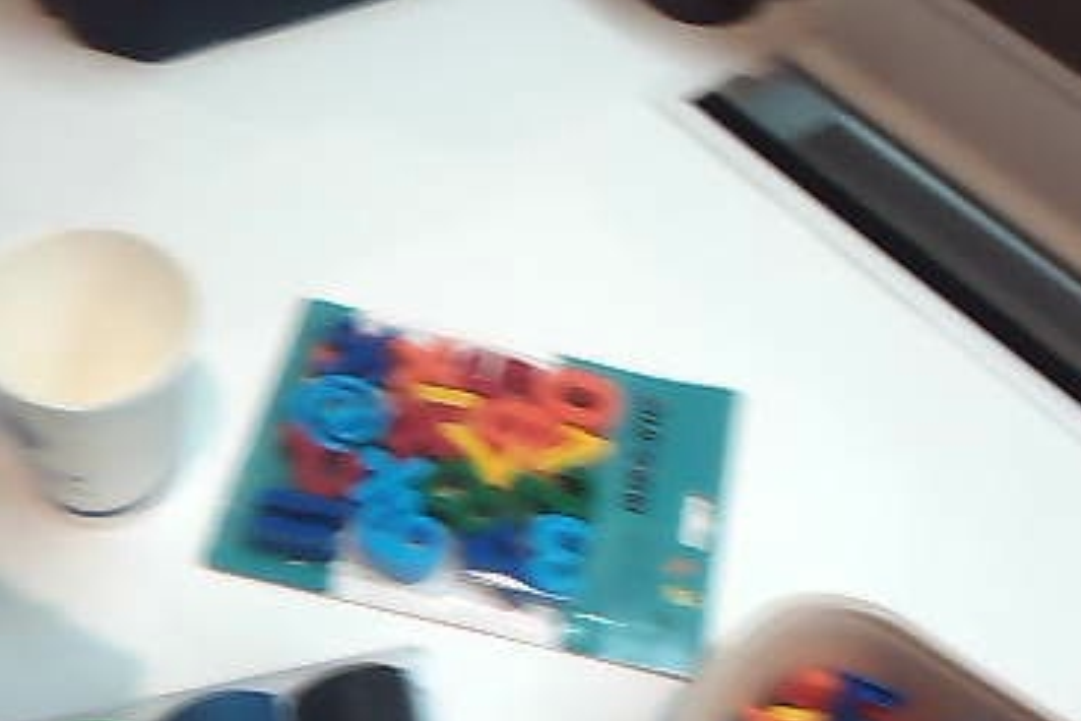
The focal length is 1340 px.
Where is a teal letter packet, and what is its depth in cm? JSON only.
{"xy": [468, 474], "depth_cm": 48.4}
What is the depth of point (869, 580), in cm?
49.1
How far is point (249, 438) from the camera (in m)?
0.496
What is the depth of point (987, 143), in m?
0.624
